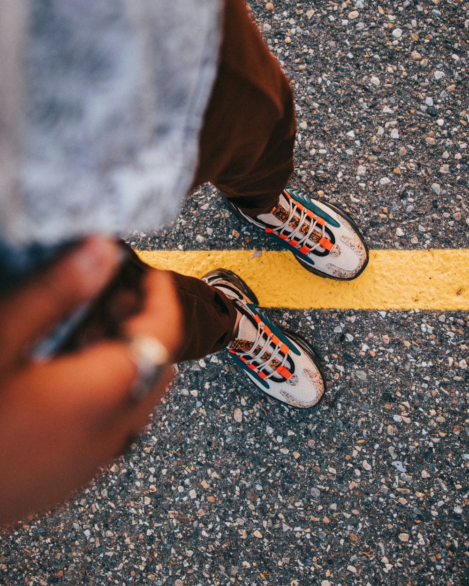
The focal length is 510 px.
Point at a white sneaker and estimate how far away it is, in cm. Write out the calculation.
Location: (269, 348)
Endpoints: (211, 271), (312, 405)
Span in pixels = √((312 - 211)² + (405 - 271)²) = 168 px
True span ≈ 29.0 cm
Distance from the camera = focal length × true span / span in pixels = 510 × 29.0 / 168 = 88.0 cm
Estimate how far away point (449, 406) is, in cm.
87.9
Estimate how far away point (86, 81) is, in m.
0.377
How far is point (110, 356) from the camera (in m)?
0.484
